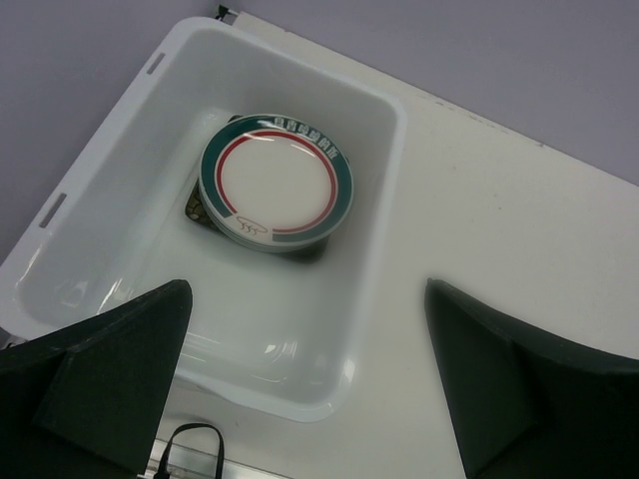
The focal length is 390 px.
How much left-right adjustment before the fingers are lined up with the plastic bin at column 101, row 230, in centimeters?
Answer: left 23.1
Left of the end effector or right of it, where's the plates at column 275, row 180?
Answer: left
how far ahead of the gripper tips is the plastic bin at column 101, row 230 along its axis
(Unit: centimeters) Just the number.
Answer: 19.4
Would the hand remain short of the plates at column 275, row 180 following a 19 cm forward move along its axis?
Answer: Yes
